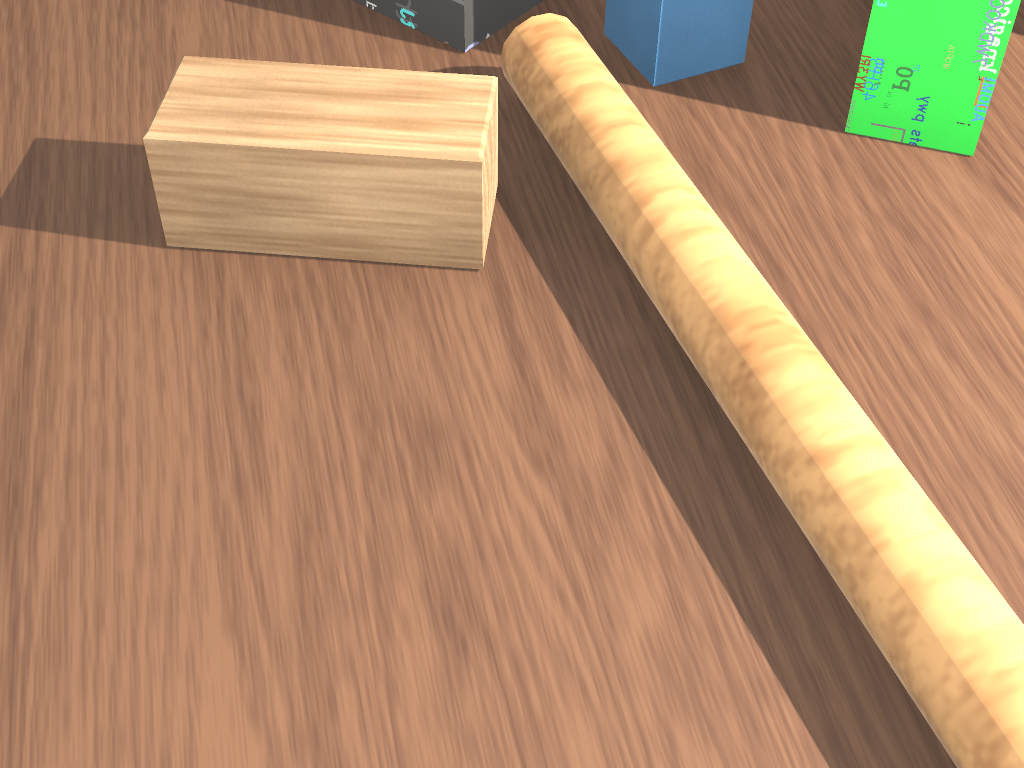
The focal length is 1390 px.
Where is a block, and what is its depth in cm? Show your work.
Position in the image: (326, 161)
Edge pixels: (314, 256), (326, 65)
Size in the image = √((326 − 314)² + (256 − 65)²) = 191 px
Real size ≈ 4.9 cm
Depth = focal length × real size ÷ size in the image = 1390 × 4.9 ÷ 191 = 35.7 cm
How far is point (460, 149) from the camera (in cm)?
33.2
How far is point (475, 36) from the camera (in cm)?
42.5
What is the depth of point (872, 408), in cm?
32.4
